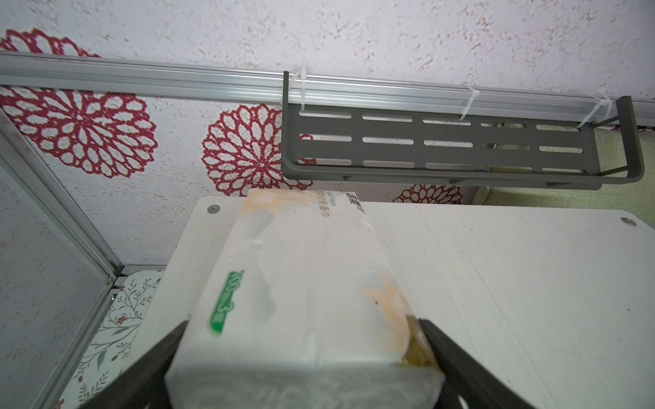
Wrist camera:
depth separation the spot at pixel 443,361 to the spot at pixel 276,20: 22.6 centimeters
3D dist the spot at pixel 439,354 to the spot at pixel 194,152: 42.4 centimeters
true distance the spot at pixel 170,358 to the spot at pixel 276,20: 35.4 centimeters
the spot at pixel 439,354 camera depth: 7.5 centimeters
